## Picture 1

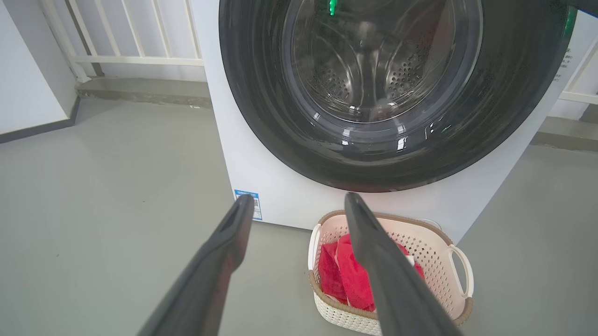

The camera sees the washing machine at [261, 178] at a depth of 55 centimeters.
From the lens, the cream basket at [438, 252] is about 48 centimeters away.
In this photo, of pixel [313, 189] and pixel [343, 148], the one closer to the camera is pixel [343, 148].
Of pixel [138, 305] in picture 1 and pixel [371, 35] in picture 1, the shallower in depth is pixel [371, 35] in picture 1.
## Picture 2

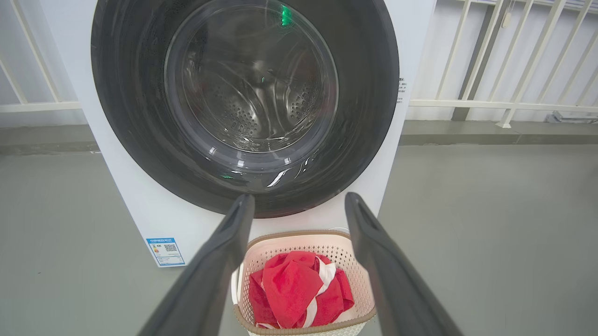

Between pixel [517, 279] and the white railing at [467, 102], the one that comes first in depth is pixel [517, 279].
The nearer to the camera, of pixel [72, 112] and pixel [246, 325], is pixel [246, 325].
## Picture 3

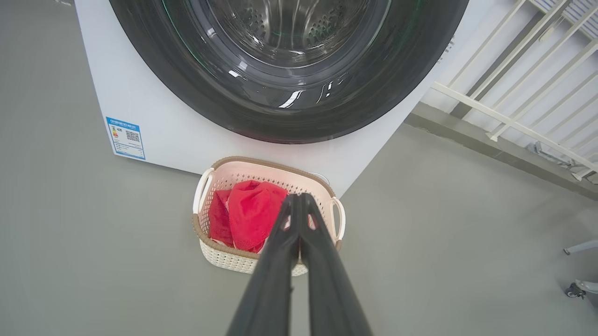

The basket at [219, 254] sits 37 centimeters from the camera.
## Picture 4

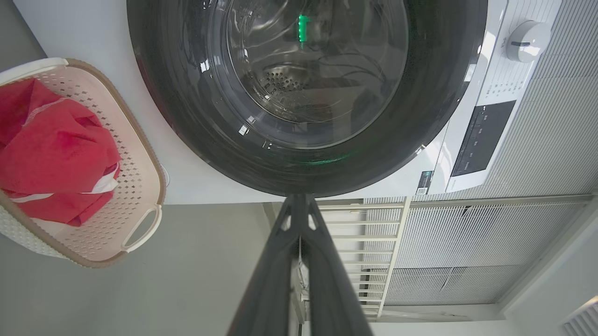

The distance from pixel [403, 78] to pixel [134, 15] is 38 centimeters.
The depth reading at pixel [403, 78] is 33 centimeters.
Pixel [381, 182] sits 47 centimeters from the camera.
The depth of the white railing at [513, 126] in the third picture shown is 144 centimeters.
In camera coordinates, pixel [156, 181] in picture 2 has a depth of 42 centimeters.
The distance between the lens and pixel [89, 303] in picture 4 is 45 centimeters.
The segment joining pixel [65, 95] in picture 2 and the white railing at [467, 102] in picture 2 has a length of 222 centimeters.
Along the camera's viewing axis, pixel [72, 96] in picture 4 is 35 centimeters out.
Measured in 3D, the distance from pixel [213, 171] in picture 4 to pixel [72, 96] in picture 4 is 26 centimeters.
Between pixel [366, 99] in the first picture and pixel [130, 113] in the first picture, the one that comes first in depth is pixel [366, 99] in the first picture.
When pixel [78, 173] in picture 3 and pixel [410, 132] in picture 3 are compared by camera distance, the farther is pixel [410, 132] in picture 3.
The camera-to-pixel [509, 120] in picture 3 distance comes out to 142 centimeters.
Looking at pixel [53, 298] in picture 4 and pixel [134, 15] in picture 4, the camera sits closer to pixel [134, 15] in picture 4.
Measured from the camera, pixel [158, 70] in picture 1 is 139 centimeters away.
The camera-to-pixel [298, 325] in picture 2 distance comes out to 41 centimeters.
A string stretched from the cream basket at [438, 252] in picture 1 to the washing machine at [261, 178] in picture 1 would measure 42 centimeters.
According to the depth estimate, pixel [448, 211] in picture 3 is 86 centimeters from the camera.
